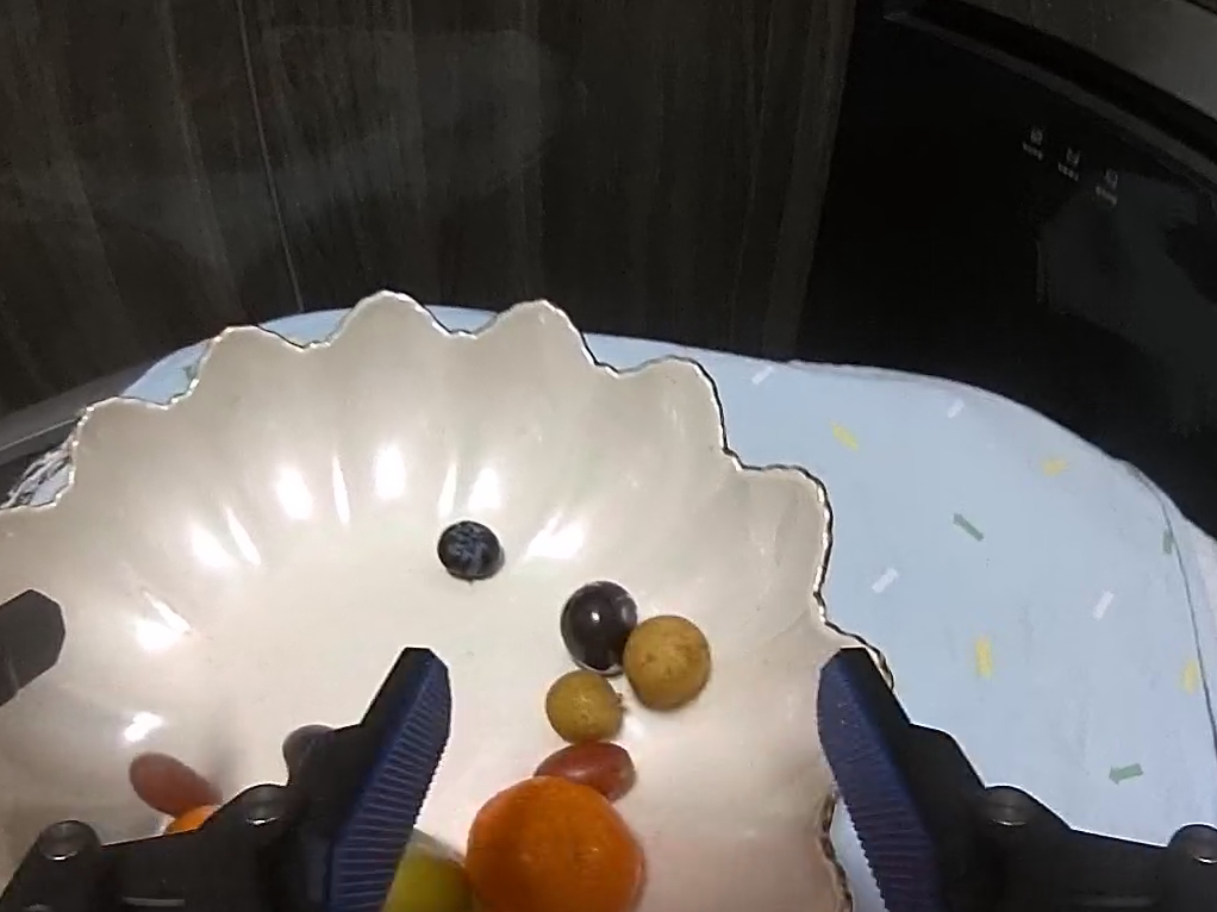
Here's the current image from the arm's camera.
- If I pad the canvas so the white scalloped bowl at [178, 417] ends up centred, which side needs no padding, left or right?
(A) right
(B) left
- A
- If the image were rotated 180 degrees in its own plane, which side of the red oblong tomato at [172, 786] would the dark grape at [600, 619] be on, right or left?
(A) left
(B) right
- A
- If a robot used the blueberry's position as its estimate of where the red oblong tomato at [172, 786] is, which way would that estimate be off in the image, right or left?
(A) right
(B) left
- A
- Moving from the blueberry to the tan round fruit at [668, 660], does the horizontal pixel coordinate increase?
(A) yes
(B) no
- A
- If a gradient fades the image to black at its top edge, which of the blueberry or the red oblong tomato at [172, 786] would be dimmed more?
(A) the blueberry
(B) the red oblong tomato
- A
